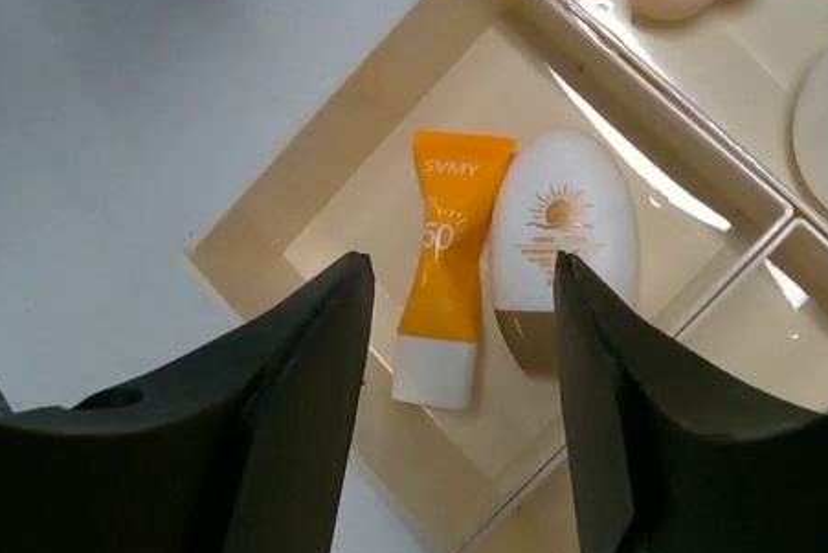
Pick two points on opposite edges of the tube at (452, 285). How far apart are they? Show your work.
Real size ~ 11.4 cm
Edges: (443, 409), (465, 134)
Size in pixels = sqrt((465 - 443)**2 + (409 - 134)**2) = 276 px
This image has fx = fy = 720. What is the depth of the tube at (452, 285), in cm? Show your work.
Distance = focal length * real size / size in pixels = 720 * 11.4 / 276 = 29.7 cm
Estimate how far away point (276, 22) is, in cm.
35.3
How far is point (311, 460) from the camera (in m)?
0.103
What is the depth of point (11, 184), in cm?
37.6
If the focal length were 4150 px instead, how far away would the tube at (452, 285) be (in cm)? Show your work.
Distance = focal length * real size / size in pixels = 4150 * 11.4 / 276 = 171.4 cm
